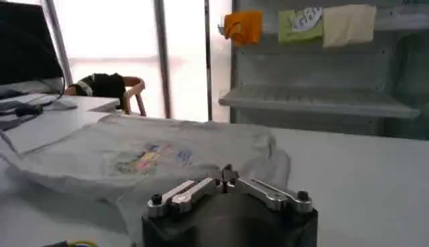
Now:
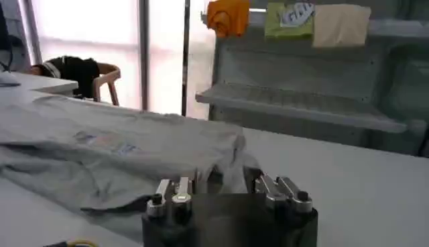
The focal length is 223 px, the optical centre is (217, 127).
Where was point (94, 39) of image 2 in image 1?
[117, 56]
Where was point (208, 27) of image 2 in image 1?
[226, 38]
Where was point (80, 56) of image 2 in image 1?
[107, 72]
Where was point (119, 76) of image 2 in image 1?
[144, 87]
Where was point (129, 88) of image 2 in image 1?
[152, 97]
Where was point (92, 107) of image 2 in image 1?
[144, 121]
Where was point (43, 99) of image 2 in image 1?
[104, 118]
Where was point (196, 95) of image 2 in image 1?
[219, 99]
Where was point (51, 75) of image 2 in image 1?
[86, 93]
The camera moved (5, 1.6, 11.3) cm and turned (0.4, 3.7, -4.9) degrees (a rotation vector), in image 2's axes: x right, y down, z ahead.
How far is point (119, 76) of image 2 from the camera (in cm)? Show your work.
Same point in image 1: (144, 87)
Lens distortion: small
Without the rotation = (144, 87) rotated by (-0.4, -3.7, 4.9) degrees = (132, 81)
Parallax in x = 132 - 119 = 13 px
Pixels from centre = 132 - 217 = -85 px
Depth = (focal length * move right - pixels from centre * move ahead) / parallax = (223 * 5 - (-85) * 11.3) / 13 = (1115 - (-960.5)) / 13 = 2075.5 / 13 = 159.7 cm
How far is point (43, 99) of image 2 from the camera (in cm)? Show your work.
Same point in image 1: (104, 118)
Lens distortion: small
Without the rotation = (104, 118) rotated by (-0.4, -3.7, 4.9) degrees = (87, 109)
Parallax in x = 87 - 43 = 44 px
Pixels from centre = 87 - 217 = -130 px
Depth = (focal length * move right - pixels from centre * move ahead) / parallax = (223 * 5 - (-130) * 11.3) / 44 = (1115 - (-1469)) / 44 = 2584 / 44 = 58.7 cm
